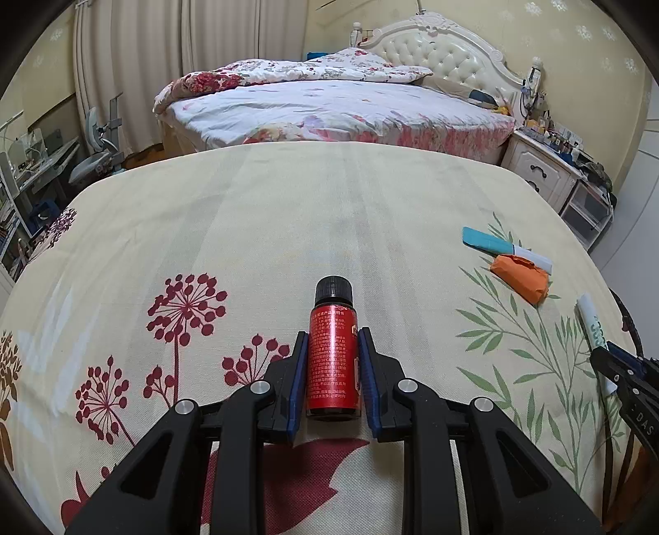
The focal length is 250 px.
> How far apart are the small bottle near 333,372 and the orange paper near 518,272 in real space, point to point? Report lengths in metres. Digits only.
0.161
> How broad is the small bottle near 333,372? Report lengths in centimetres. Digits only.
2.1
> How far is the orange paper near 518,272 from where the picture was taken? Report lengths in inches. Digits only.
6.2
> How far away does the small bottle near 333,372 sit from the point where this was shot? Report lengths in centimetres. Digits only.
9.4
